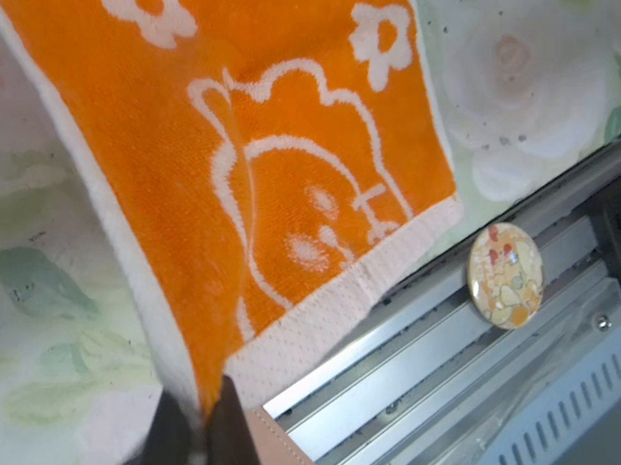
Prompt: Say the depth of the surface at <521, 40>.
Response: Roughly 309mm

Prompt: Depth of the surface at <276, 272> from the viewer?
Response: Roughly 212mm

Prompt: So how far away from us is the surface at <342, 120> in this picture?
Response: Roughly 234mm

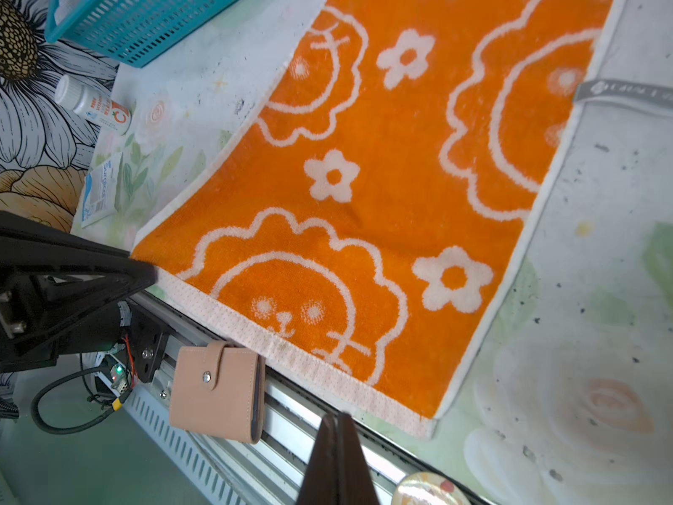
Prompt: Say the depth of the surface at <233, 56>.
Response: Roughly 375mm

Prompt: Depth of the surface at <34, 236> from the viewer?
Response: Roughly 158mm

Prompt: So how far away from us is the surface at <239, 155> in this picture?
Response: Roughly 312mm

